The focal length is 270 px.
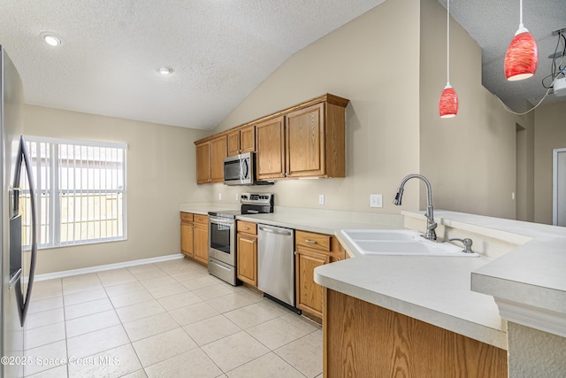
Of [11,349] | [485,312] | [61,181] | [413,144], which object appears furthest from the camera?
[61,181]

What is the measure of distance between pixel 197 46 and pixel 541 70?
4682mm

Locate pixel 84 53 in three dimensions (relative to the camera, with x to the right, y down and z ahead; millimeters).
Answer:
(-2169, -1478, 2979)

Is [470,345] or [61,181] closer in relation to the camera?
[470,345]

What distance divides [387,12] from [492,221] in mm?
2079

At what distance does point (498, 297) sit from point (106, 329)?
116 inches

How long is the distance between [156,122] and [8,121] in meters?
3.87

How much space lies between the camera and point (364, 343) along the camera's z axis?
97 cm

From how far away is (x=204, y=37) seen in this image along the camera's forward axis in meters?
3.00

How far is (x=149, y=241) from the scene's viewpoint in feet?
15.2

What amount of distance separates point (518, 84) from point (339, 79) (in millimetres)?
3406

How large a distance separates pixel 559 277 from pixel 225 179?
4010 mm

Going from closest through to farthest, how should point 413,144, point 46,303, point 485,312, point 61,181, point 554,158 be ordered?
point 485,312 < point 413,144 < point 46,303 < point 61,181 < point 554,158

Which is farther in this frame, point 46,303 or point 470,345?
point 46,303

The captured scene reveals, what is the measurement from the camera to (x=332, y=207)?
3.00m

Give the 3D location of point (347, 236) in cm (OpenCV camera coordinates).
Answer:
(45, 33, 189)

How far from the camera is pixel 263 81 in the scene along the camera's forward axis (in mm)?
3965

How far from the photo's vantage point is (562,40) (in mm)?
3117

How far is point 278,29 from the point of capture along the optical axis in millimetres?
3012

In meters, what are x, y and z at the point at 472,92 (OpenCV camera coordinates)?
(2.21, -1.12, 3.17)

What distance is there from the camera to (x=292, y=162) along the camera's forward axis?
3061mm

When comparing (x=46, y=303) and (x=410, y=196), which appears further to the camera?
(x=46, y=303)

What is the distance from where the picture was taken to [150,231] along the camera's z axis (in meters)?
4.66
